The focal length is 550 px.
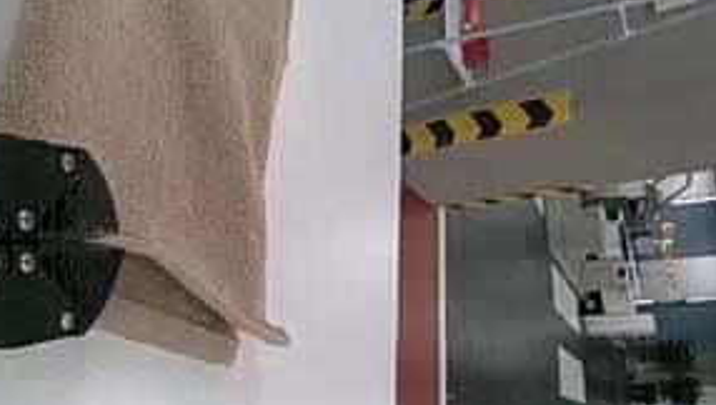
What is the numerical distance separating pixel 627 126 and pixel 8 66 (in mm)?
2291

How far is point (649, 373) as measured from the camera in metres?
12.798

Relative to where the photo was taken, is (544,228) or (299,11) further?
(544,228)

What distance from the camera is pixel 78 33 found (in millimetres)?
215

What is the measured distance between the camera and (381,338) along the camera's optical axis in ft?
1.451

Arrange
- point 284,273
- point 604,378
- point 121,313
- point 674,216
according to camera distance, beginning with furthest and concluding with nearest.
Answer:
point 674,216 → point 604,378 → point 284,273 → point 121,313

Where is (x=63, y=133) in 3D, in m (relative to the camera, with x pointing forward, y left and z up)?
(0.204, 0.115, 0.027)

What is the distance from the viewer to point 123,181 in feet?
0.738

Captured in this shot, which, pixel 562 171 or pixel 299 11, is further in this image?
pixel 562 171

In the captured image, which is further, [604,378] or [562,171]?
[604,378]

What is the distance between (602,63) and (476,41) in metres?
0.446

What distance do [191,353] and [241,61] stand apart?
160mm

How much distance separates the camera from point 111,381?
0.218m

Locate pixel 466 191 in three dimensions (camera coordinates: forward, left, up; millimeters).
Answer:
(2778, -530, 52)

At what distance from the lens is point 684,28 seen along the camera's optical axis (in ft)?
6.480

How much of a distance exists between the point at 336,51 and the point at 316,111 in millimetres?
71

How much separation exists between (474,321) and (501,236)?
1146 mm

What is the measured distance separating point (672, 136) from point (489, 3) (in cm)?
89.7

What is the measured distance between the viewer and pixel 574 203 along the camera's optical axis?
7.032 m

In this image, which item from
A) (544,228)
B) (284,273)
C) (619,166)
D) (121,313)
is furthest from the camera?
(544,228)

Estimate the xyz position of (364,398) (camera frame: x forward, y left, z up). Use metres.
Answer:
(0.403, -0.004, -0.148)

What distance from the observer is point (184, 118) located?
261 mm

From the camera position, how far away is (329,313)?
1.242ft
